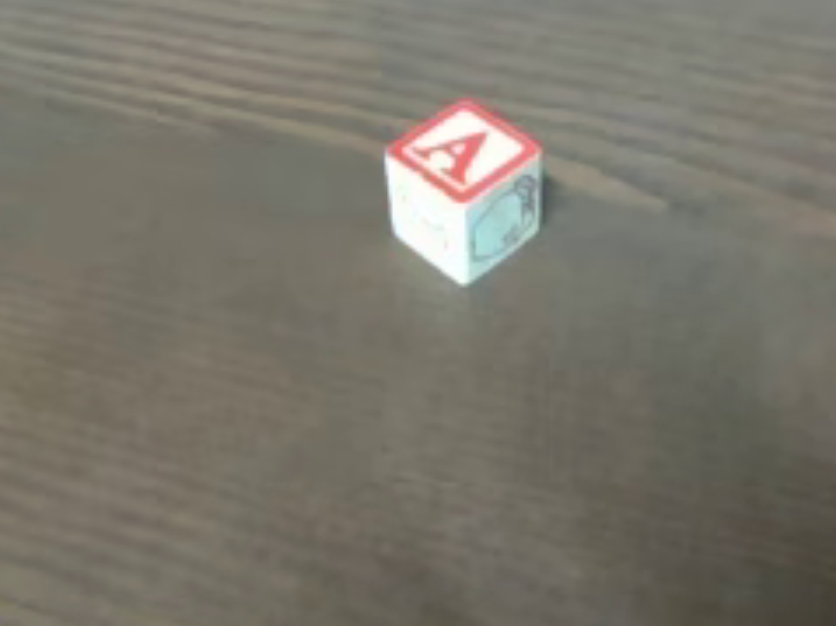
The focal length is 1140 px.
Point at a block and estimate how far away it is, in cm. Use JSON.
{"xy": [466, 159], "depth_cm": 28.8}
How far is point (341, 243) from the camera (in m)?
0.310
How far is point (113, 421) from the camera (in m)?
0.270
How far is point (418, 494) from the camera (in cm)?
25.5
